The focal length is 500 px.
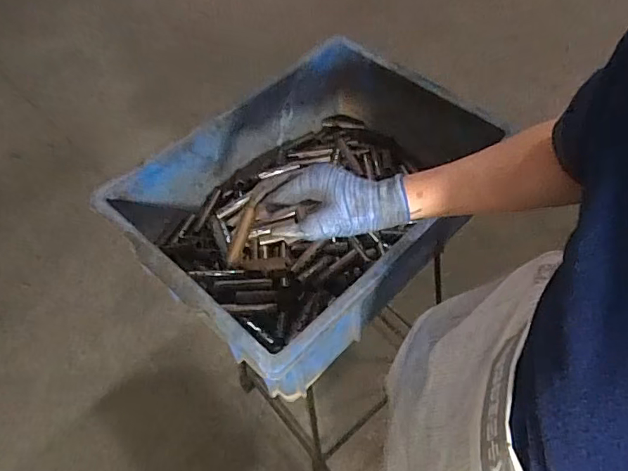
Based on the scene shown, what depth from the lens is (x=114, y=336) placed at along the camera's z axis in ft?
4.993

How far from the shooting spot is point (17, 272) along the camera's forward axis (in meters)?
1.766

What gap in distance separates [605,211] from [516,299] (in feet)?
0.662

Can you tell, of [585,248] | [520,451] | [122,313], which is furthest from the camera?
[122,313]

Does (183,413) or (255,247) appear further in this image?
(183,413)

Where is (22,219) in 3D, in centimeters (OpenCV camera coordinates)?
(-101.1, -5.6, 179.7)

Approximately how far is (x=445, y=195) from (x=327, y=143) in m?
0.460

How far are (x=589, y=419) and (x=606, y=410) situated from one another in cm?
1.3

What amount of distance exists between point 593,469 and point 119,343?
1491 millimetres

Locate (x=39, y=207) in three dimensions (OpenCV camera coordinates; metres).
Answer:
(-0.941, -0.098, 1.771)

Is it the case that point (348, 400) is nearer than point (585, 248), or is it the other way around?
point (585, 248)

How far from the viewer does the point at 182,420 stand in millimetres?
1362

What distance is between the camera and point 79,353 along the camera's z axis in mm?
1477

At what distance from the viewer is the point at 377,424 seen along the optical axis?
4.156ft

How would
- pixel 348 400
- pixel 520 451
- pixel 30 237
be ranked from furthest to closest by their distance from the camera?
pixel 30 237, pixel 348 400, pixel 520 451

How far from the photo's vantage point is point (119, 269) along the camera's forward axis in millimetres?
1578

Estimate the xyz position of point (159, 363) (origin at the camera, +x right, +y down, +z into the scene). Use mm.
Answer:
(-436, 364, 1444)

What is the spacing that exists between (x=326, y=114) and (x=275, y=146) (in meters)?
0.132

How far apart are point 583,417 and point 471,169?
0.270 meters

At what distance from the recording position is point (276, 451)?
130.6 cm

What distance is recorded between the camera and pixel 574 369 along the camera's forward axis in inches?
8.81

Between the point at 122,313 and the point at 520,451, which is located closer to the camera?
the point at 520,451

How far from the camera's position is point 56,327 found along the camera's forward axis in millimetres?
1505
